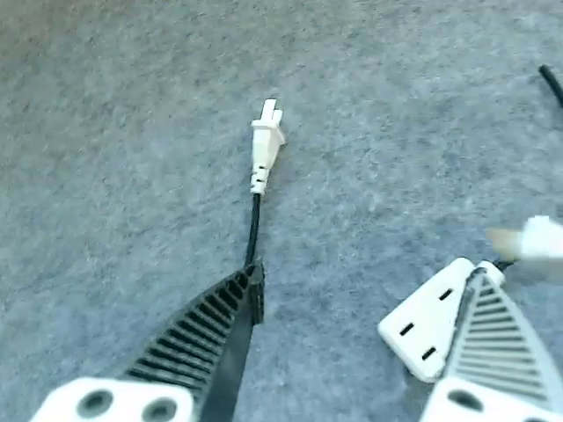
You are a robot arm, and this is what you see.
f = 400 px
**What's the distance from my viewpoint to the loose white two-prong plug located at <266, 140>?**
roughly 217 mm

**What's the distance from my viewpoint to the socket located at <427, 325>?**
roughly 162 mm

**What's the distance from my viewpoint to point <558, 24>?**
roughly 210 mm

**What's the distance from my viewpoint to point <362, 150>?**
roughly 211 mm

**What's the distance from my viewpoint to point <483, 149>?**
roughly 194 mm

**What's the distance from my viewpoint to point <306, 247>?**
roughly 200 mm

